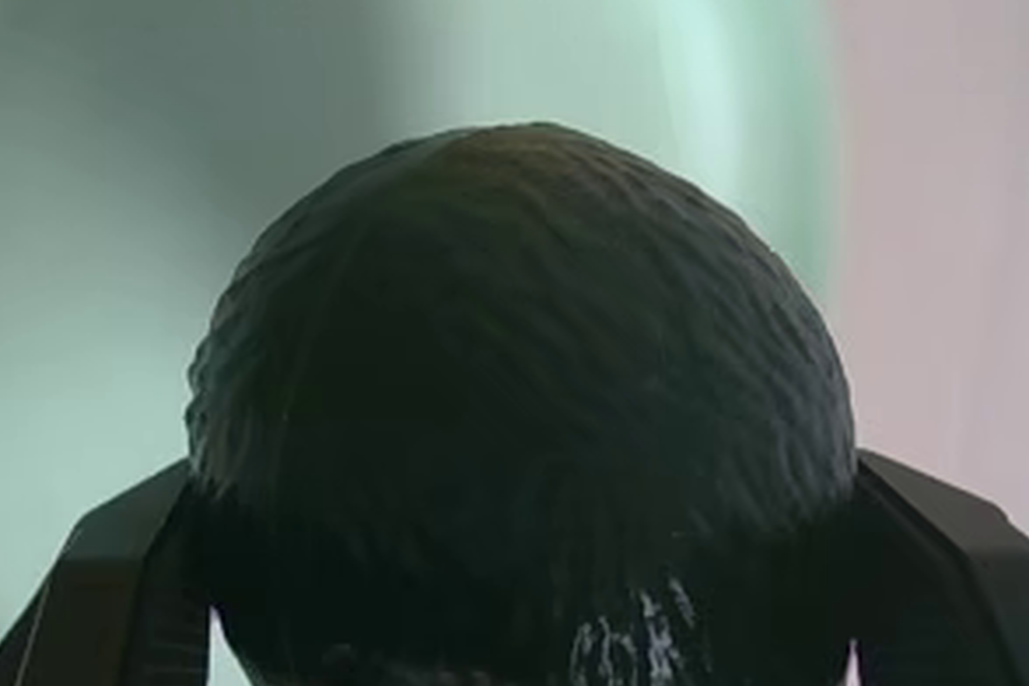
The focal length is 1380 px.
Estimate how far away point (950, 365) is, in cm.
35.3
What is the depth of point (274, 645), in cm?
10.6
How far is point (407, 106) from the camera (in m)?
0.21
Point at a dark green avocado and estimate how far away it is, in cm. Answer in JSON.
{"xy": [523, 421], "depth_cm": 9.6}
